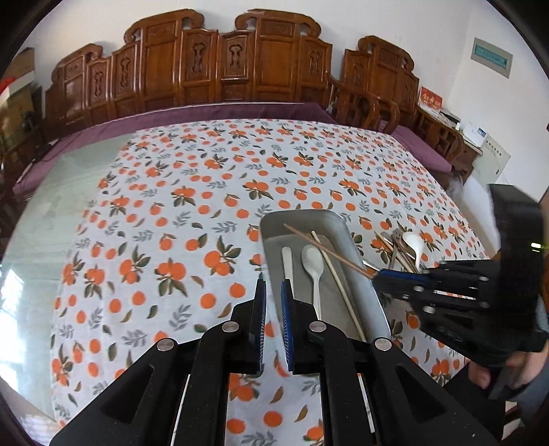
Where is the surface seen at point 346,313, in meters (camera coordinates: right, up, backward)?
(0.097, -0.108, -0.259)

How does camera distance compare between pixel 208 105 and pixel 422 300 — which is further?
pixel 208 105

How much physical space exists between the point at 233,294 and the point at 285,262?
0.083 meters

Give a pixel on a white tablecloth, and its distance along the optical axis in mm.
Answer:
[192, 206], 351 mm

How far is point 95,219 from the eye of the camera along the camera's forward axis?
305mm

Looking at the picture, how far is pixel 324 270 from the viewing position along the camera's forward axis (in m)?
0.297

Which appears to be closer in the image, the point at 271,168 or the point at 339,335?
the point at 339,335

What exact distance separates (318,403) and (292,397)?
3.3cm

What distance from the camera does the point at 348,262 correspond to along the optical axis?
28.2cm

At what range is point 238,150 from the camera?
19.12 inches

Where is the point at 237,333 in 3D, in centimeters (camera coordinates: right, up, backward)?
(-1.5, -4.0, -7.7)

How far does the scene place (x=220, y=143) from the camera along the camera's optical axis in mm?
500

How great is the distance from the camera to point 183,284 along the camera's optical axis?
0.262 meters

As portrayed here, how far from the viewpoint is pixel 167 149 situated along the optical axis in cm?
47.1

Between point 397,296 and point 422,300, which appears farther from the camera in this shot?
point 397,296

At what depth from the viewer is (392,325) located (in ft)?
0.827

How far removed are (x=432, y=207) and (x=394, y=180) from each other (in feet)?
0.436

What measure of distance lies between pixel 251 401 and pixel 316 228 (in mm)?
263
